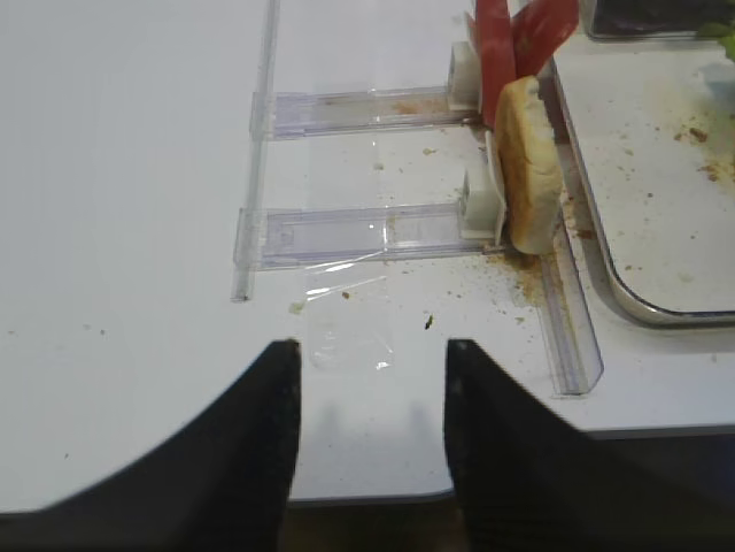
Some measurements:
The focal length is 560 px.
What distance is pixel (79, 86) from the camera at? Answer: About 47.1cm
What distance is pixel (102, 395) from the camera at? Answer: About 32.5cm
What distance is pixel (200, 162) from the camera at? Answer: About 41.8cm
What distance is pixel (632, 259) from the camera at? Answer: About 33.9cm
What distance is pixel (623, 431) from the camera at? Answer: About 29.6cm
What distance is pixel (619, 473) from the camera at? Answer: About 7.0cm
